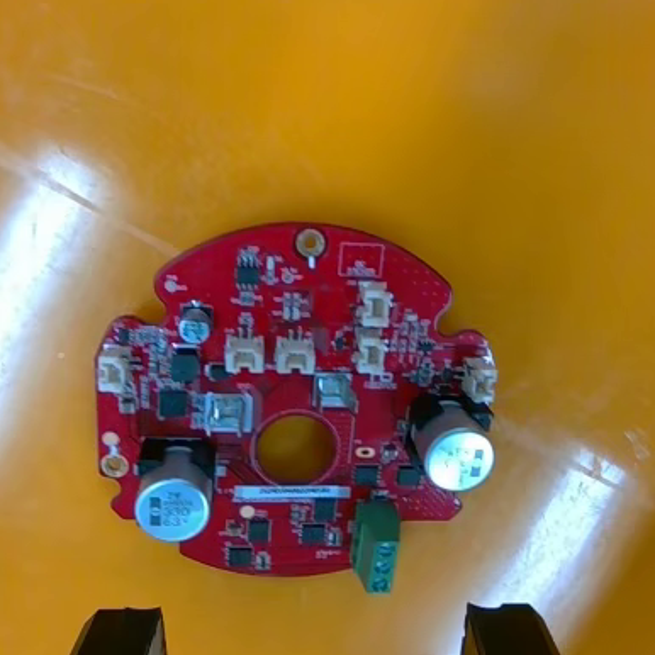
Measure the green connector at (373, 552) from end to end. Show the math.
Actual span ≈ 2.1 cm
Opposite edges: (369, 590), (381, 500)
Span in pixels = √((381 - 369)² + (590 - 500)²) = 91 px
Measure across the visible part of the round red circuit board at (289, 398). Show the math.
Actual span ≈ 7.3 cm
Opposite edges: (97, 398), (416, 398)
Span in pixels = 416 - 97 = 319 px
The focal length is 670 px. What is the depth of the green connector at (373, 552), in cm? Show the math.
Distance = focal length · actual span / span in pixels = 670 · 2.1 / 91 = 15.5 cm
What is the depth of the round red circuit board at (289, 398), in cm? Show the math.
Distance = focal length · actual span / span in pixels = 670 · 7.3 / 319 = 15.3 cm
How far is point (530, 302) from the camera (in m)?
0.166
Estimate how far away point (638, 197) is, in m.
0.165
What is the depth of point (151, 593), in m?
0.168
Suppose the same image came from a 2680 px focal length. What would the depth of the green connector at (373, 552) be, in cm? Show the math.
Distance = focal length · actual span / span in pixels = 2680 · 2.1 / 91 = 61.8 cm
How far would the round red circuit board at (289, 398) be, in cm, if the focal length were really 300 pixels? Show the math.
Distance = focal length · actual span / span in pixels = 300 · 7.3 / 319 = 6.9 cm
